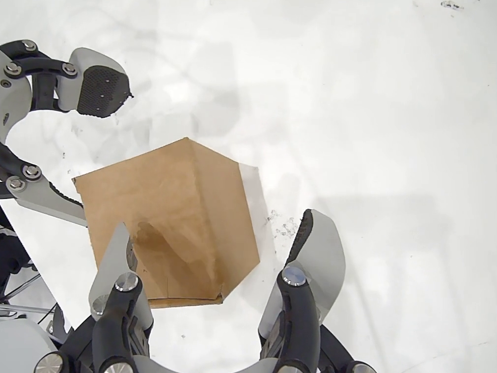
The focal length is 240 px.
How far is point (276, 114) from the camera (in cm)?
16.9
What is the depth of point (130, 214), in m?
0.132
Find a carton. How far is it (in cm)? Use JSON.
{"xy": [179, 213], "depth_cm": 12.0}
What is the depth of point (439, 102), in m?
0.127
